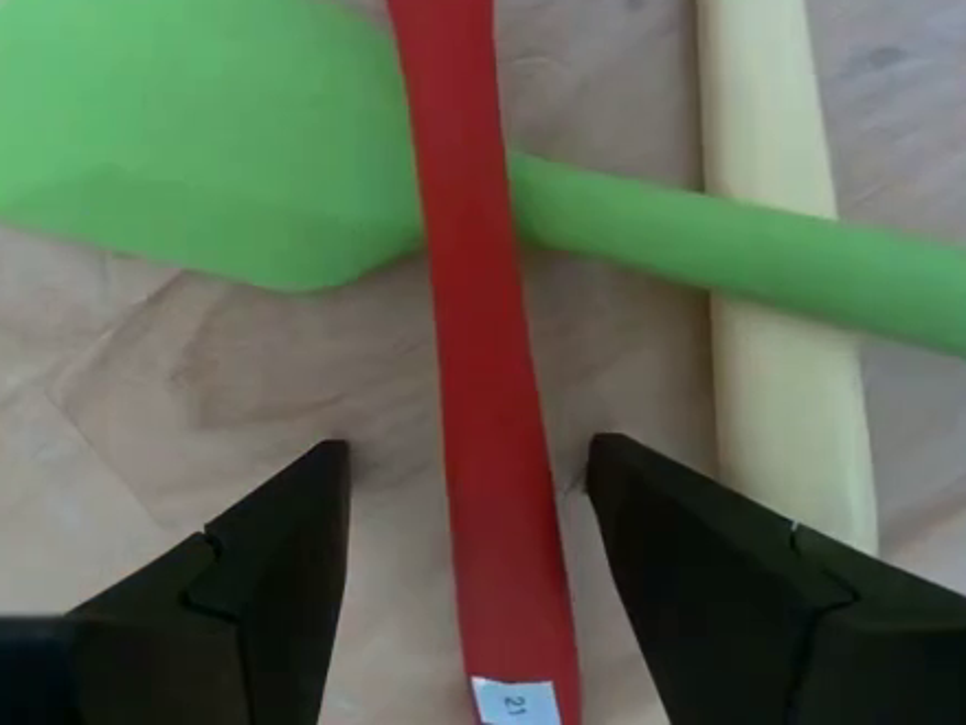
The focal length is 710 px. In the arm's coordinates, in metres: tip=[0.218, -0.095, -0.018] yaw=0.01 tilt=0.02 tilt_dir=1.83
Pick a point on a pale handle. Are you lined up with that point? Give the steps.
Pale handle: at (795, 414)
Going straight down, the gripper lands at: (468, 462)
Error right in the image: about 0.037 m
Error up in the image: about 0.017 m
Image right, in the arm's axes = (cos(yaw), sin(yaw)) = (cos(0.01), sin(0.01)) = (1.000, 0.010)
Image up, in the arm's axes = (-sin(yaw), cos(yaw)) = (-0.010, 1.000)
Move = error right * image right + error up * image up = 0.037 * (1.000, 0.010) + 0.017 * (-0.010, 1.000) = (0.037, 0.017) m
Goal = tip + move = (0.218, -0.095) + (0.037, 0.017) = (0.255, -0.078) m
Distance to move = sqrt(0.037^2 + 0.017^2) = 0.041 m
Lined up (within 0.02 m)? 0.041 >= 0.02, so no
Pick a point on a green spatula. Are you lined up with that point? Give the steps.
Green spatula: at (200, 132)
Going straight down, the gripper lands at: (468, 462)
Error right in the image: about -0.036 m
Error up in the image: about 0.048 m
Image right, in the arm's axes = (cos(yaw), sin(yaw)) = (cos(0.01), sin(0.01)) = (1.000, 0.010)
Image up, in the arm's axes = (-sin(yaw), cos(yaw)) = (-0.010, 1.000)
Move = error right * image right + error up * image up = -0.036 * (1.000, 0.010) + 0.048 * (-0.010, 1.000) = (-0.036, 0.048) m
Goal = tip + move = (0.218, -0.095) + (-0.036, 0.048) = (0.182, -0.047) m
Distance to move = sqrt((-0.036)^2 + 0.048^2) = 0.060 m
Lined up (within 0.02 m)? 0.060 >= 0.02, so no
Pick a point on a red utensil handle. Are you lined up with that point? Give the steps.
Red utensil handle: at (479, 352)
Going straight down, the gripper lands at: (468, 462)
Error right in the image: about 0.000 m
Error up in the image: about 0.023 m
Image right, in the arm's axes = (cos(yaw), sin(yaw)) = (cos(0.01), sin(0.01)) = (1.000, 0.010)
Image up, in the arm's axes = (-sin(yaw), cos(yaw)) = (-0.010, 1.000)
Move = error right * image right + error up * image up = 0.000 * (1.000, 0.010) + 0.023 * (-0.010, 1.000) = (0.000, 0.023) m
Goal = tip + move = (0.218, -0.095) + (0.000, 0.023) = (0.218, -0.072) m
Distance to move = sqrt(0.000^2 + 0.023^2) = 0.023 m
Lined up (within 0.02 m)? 0.023 >= 0.02, so no
